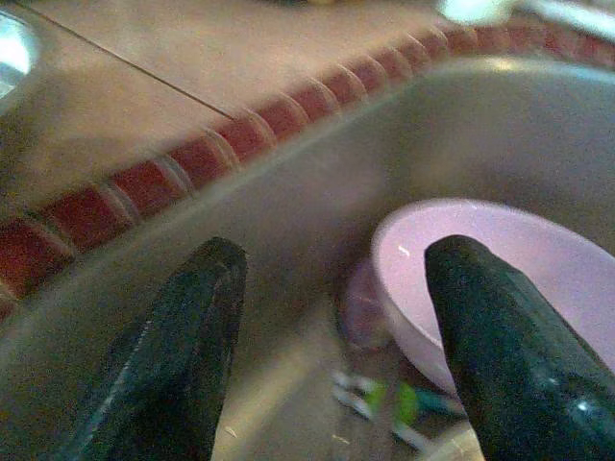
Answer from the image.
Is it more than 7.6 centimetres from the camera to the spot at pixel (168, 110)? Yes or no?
Yes
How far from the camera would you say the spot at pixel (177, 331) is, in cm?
It's about 6.3 centimetres away.
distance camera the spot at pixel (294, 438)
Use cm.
Its depth is about 19.2 centimetres.
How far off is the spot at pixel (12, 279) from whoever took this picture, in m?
I'd say 0.096 metres.
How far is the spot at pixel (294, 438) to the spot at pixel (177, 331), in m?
About 0.158 metres, straight-line.
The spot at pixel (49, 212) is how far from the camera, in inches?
It's 4.2 inches away.
